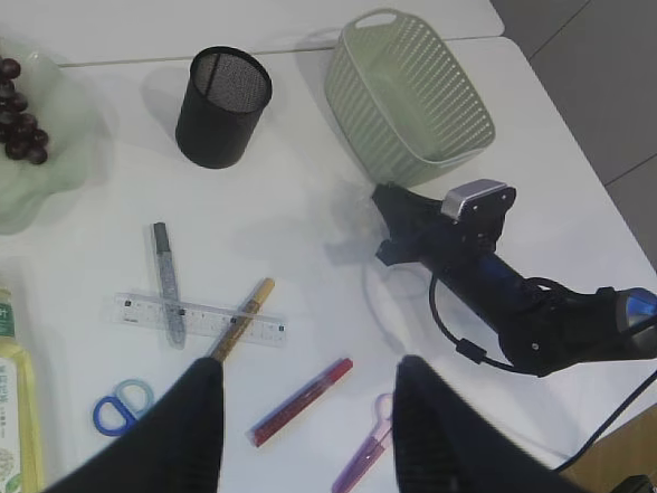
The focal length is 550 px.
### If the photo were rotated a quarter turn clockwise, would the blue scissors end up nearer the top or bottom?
top

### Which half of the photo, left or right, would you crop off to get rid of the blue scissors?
left

